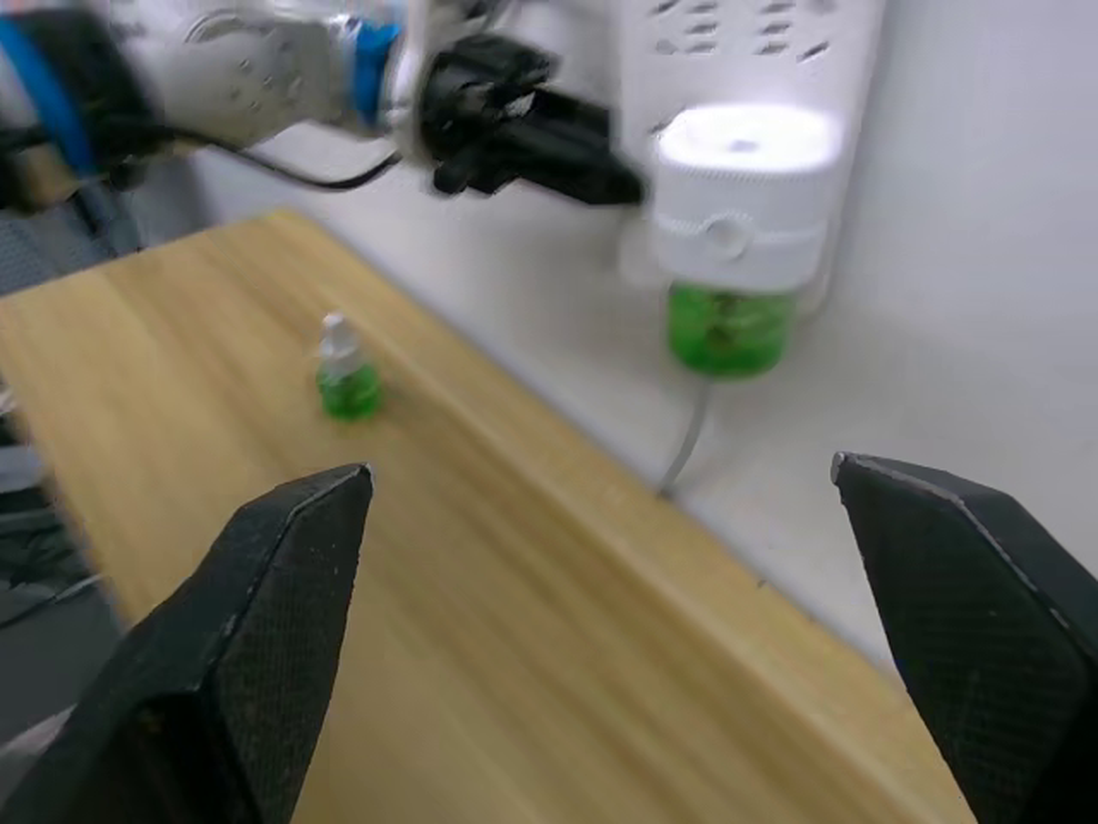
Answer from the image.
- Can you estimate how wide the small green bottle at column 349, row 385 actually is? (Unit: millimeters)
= 37
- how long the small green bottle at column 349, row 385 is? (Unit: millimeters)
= 69
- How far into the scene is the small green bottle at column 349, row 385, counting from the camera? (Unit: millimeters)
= 480
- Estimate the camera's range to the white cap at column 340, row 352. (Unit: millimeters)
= 467
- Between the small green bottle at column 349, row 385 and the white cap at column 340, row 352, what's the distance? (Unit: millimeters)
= 26
